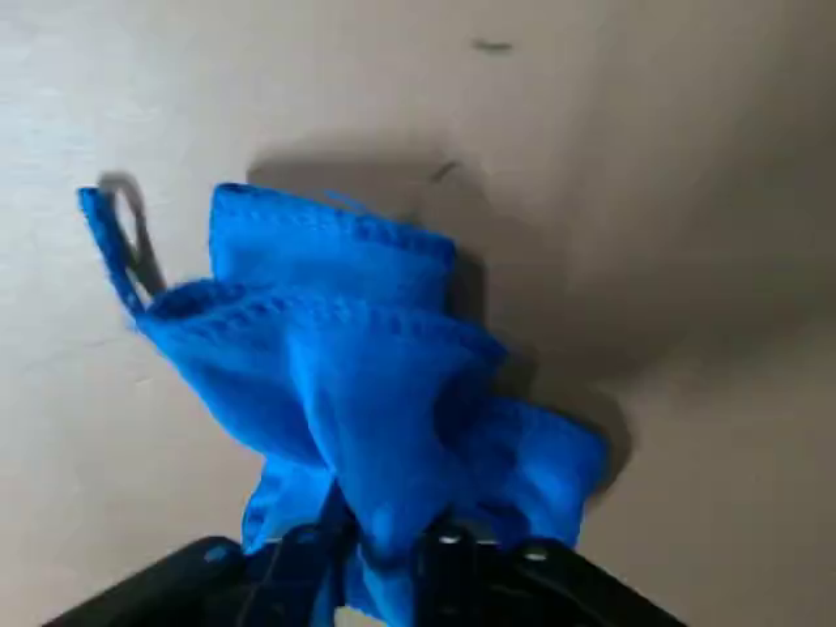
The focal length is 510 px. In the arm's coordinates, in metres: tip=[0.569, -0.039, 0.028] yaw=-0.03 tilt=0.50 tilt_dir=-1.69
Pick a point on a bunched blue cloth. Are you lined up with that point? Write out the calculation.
Bunched blue cloth: pixel (365, 378)
Going straight down, the gripper lands at: (392, 492)
Error right in the picture: about -0.002 m
Error up in the picture: about 0.061 m
Picture right, in the arm's axes = (cos(yaw), sin(yaw)) = (cos(-0.03), sin(-0.03)) = (1.000, -0.030)
Picture up, in the arm's axes = (-sin(yaw), cos(yaw)) = (0.030, 1.000)
Move = error right * picture right + error up * picture up = -0.002 * (1.000, -0.030) + 0.061 * (0.030, 1.000) = (0.000, 0.061) m
New position = tip + move = (0.569, -0.039) + (0.000, 0.061) = (0.569, 0.022) m
Length of the move = sqrt(0.000^2 + 0.061^2) = 0.061 m
Lined up (within 0.02 m)? 0.061 >= 0.02, so no
